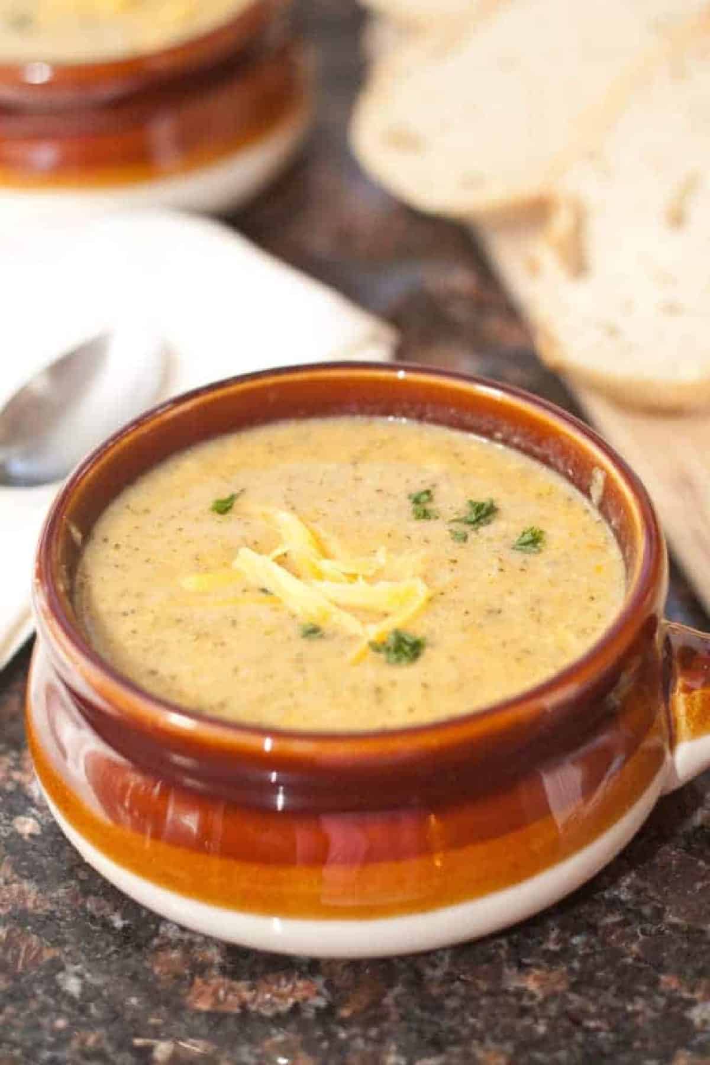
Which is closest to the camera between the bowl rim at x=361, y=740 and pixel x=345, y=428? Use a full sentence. Looking at the bowl rim at x=361, y=740 and pixel x=345, y=428, what sits nearer the lens is the bowl rim at x=361, y=740.
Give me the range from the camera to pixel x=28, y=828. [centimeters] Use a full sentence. Pixel x=28, y=828 has a depth from the camera of 49.0 cm.
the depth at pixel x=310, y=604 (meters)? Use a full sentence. The depth of pixel x=310, y=604 is 0.454 m.
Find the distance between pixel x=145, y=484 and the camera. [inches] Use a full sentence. The estimated depth of pixel x=145, y=484 from the camera is 19.8 in.
